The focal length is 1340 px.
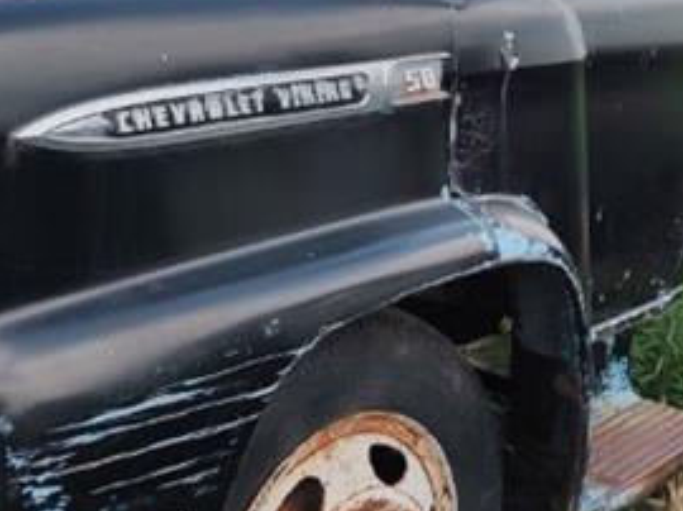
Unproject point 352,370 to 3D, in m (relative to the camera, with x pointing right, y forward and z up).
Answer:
(0.02, 2.34, -0.20)

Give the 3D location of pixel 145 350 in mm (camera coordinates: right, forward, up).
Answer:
(-280, 1942, -134)

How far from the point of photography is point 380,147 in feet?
7.82

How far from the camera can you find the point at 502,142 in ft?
8.81

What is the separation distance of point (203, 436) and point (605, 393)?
170 centimetres

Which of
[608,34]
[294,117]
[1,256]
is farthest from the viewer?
[608,34]

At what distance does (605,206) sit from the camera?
3.14m

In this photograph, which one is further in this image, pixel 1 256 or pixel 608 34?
pixel 608 34

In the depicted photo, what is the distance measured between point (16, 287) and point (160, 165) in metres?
0.28

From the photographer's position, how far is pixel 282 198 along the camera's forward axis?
86.7 inches

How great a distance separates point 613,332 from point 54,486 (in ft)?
5.90

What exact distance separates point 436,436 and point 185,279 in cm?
74

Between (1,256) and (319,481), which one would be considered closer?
(1,256)

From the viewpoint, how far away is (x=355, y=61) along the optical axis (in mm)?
2332

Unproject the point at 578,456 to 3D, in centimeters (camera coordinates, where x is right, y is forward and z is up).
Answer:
(51, 291, -43)

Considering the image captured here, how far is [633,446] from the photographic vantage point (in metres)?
3.32

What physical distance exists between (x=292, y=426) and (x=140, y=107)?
61 centimetres

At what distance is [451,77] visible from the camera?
255 centimetres

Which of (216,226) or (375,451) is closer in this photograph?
(216,226)

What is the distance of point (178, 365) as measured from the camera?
197 centimetres

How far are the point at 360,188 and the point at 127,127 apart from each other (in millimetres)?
515

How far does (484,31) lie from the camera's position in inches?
103

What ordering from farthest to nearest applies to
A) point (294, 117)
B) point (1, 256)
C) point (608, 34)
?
point (608, 34)
point (294, 117)
point (1, 256)
